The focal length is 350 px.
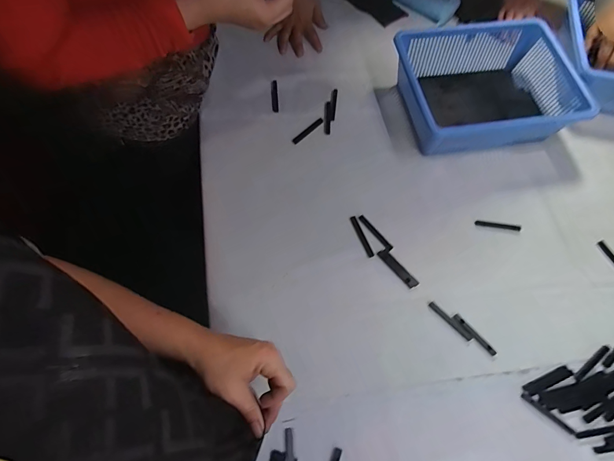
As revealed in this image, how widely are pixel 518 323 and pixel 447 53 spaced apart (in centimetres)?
53.4

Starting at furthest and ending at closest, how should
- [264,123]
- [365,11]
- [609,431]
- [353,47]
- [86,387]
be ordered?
[365,11] → [353,47] → [264,123] → [609,431] → [86,387]

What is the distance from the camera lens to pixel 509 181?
627 millimetres

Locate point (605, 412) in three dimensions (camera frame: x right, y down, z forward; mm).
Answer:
(421, 256, 480)

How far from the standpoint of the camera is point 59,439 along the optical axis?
0.623 ft

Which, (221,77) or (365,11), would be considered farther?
(365,11)

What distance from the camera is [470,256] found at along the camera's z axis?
571 millimetres

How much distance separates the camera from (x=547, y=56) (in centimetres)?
70.5

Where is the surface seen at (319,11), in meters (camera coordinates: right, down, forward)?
(0.030, -0.512, 0.817)

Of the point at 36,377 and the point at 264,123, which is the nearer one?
the point at 36,377

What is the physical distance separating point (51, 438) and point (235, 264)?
0.368 metres

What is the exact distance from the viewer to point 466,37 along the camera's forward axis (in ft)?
2.247

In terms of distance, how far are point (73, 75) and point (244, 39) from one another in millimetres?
434

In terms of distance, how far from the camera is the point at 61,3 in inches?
14.63

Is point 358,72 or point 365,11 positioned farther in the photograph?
point 365,11

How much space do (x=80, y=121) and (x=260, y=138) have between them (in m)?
0.331

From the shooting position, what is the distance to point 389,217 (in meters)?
0.588

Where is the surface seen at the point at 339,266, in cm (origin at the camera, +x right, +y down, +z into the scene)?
(5.3, 5.7, 55.0)

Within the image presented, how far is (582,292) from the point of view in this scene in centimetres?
55.5

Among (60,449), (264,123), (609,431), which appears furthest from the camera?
(264,123)

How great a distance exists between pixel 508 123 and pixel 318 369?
0.506 meters

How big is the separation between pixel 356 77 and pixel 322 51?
117 millimetres

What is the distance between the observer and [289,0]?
1.470 ft
